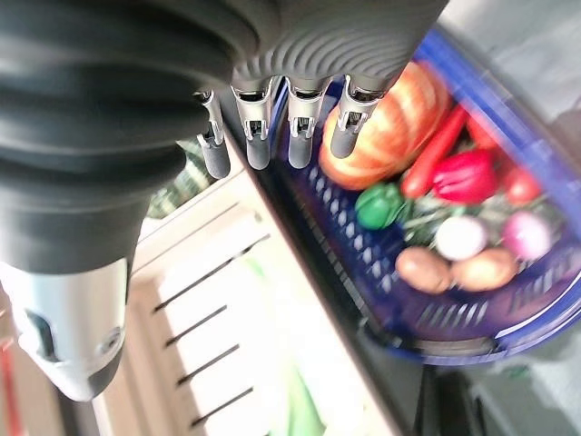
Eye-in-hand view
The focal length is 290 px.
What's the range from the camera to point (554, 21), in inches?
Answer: Roughly 19.5 inches.
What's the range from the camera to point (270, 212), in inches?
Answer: Roughly 18.3 inches.
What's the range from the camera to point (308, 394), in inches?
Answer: Roughly 20.0 inches.
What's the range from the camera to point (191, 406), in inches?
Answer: Roughly 22.5 inches.
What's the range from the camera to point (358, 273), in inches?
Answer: Roughly 19.8 inches.
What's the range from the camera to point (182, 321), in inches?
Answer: Roughly 24.2 inches.
